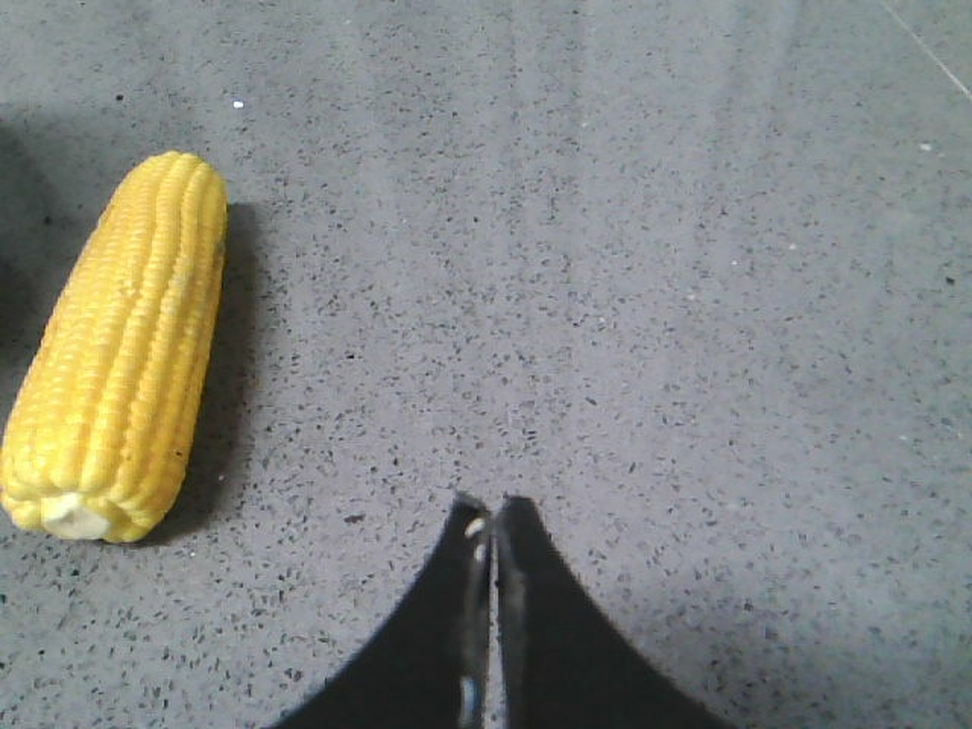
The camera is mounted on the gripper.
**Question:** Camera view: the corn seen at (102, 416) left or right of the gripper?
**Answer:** left

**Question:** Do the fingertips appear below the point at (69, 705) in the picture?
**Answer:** no

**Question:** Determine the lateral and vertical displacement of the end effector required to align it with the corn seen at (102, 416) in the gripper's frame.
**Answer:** 0.109 meters left, 0.022 meters down

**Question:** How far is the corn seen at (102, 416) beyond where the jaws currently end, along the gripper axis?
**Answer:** 0.095 meters

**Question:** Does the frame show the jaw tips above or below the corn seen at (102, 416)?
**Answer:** below

